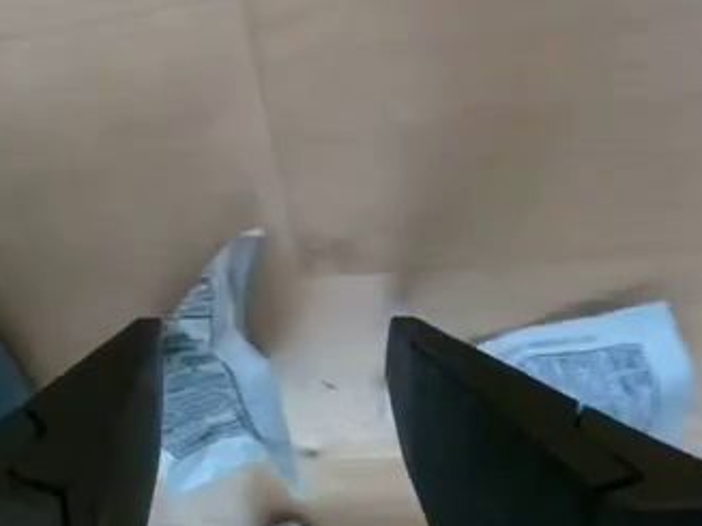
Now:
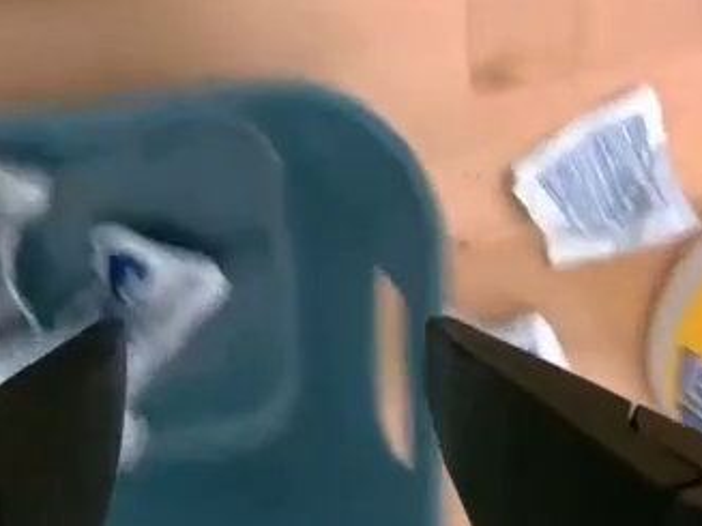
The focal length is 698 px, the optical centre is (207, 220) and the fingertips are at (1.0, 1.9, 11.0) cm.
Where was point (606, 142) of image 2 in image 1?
[567, 370]
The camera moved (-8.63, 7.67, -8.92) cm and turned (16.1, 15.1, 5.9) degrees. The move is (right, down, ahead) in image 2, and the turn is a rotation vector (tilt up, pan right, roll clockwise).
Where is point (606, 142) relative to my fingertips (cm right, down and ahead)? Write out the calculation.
Same point in image 1: (567, 370)
Lens distortion: small
With the camera's turn undone = (567, 370) rotated by (-16.1, -15.1, -5.9) degrees = (402, 537)
Disparity in y = 537 − 142 = 395 px
Pixels from centre = 537 − 220 = 317 px
Depth = (focal length × move down − pixels from centre × move ahead) / disparity = (698 × 7.67 − 317 × (-8.92)) / 395 = (5353.66 − (-2827.64)) / 395 = 8181.3 / 395 = 20.7 cm
Right of the camera ≈ 12.0 cm
Down from the camera ≈ -2.3 cm
From the fingertips = (right, down, depth) − fingertips = (12.0, -2.3, 20.7) − (1.0, 1.9, 11.0) = (11.0, -4.2, 9.7) cm
Is that point where the fingertips would close? no
